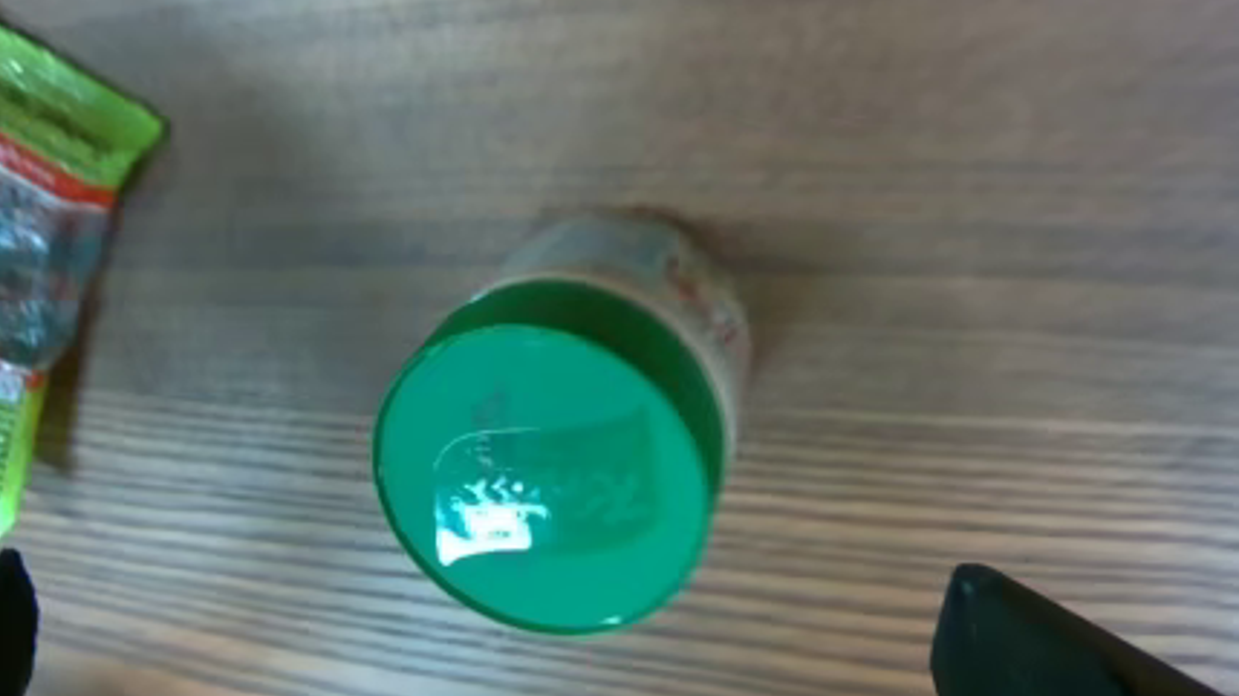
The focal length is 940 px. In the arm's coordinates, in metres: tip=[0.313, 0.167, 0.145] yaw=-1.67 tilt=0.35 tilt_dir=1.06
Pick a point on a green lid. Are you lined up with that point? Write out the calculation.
Green lid: pixel (547, 443)
Spot straight below the gripper: (626, 344)
Offset right in the picture: about -0.012 m
Offset up in the picture: about -0.017 m
Picture right, in the arm's axes = (cos(yaw), sin(yaw)) = (cos(-1.67), sin(-1.67)) = (-0.099, -0.995)
Picture up, in the arm's axes = (-sin(yaw), cos(yaw)) = (0.995, -0.099)
Move = offset right * picture right + offset up * picture up = -0.012 * (-0.099, -0.995) + (-0.017) * (0.995, -0.099) = (-0.016, 0.014) m
Goal = tip + move = (0.313, 0.167) + (-0.016, 0.014) = (0.297, 0.181) m
Distance to move = sqrt((-0.016)^2 + 0.014^2) = 0.021 m
Lined up (within 0.02 m)? 0.021 >= 0.02, so no
